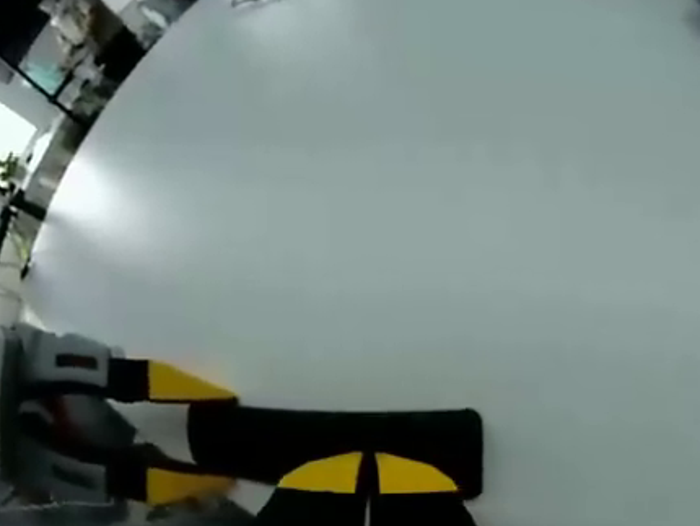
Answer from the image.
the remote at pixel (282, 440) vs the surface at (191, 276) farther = the surface at (191, 276)
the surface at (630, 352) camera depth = 10.5 centimeters
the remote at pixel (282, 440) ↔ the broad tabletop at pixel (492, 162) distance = 17.2 centimeters
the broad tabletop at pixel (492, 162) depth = 16.6 centimeters
